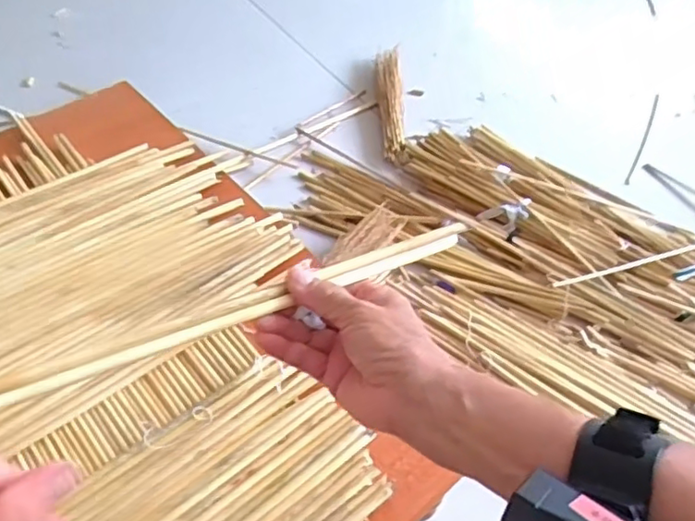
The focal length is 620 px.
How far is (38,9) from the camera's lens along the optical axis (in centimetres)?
133.5

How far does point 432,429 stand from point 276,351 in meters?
0.119

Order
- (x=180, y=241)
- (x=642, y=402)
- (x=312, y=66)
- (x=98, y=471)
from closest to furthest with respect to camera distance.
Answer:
(x=98, y=471)
(x=180, y=241)
(x=642, y=402)
(x=312, y=66)

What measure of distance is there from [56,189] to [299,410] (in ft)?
1.274

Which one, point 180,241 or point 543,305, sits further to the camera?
point 543,305

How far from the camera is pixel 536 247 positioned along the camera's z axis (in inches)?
37.10

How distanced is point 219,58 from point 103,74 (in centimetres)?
23.1

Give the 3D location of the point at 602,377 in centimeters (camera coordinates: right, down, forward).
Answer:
(34.4, 15.8, 83.4)

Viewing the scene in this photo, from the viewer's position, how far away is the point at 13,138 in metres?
0.758

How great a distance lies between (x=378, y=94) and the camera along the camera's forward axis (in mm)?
1171

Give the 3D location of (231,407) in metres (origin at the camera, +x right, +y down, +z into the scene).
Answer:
(-0.102, 0.129, 0.541)

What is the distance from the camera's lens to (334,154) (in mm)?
1089

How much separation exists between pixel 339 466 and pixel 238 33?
42.54 inches

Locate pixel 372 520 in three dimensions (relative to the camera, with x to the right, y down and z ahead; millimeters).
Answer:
(21, 212, 504)

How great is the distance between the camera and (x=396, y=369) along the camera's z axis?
0.347m

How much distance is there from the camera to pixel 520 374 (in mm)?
811

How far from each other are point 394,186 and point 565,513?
812 mm

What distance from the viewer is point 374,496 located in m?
0.492

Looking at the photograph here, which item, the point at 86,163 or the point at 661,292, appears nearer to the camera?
the point at 86,163

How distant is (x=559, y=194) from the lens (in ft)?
3.336

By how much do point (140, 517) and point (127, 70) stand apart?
3.293ft

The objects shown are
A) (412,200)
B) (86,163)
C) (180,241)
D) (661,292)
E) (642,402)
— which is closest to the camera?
(180,241)

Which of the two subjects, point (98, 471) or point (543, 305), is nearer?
point (98, 471)
